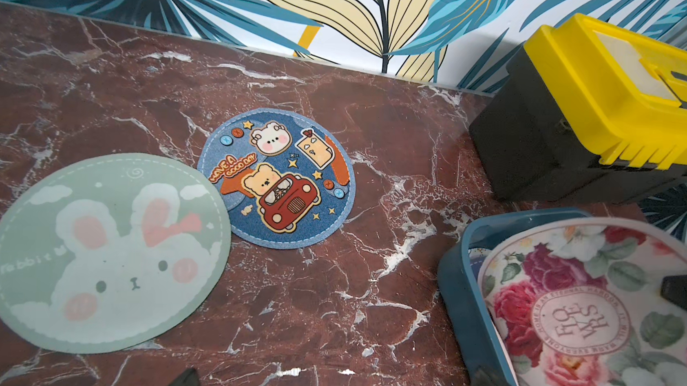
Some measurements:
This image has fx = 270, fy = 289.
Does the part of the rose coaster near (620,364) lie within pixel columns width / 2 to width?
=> yes
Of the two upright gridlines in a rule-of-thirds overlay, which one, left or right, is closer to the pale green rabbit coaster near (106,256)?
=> left
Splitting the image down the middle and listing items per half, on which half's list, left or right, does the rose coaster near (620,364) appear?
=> right
